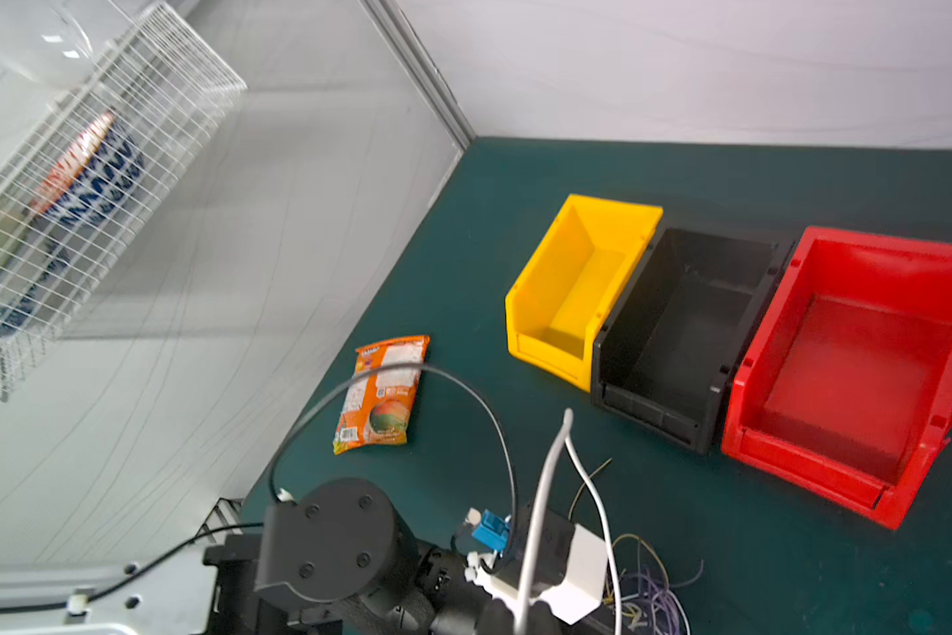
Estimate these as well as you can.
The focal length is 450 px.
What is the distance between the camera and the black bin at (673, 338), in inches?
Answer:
around 18.4 in
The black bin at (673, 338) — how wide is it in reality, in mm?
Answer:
around 119 mm
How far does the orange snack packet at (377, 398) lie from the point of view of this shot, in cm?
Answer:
around 60.8 cm
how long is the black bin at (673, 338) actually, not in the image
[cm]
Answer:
around 18.1 cm
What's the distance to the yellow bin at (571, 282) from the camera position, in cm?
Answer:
around 54.7 cm
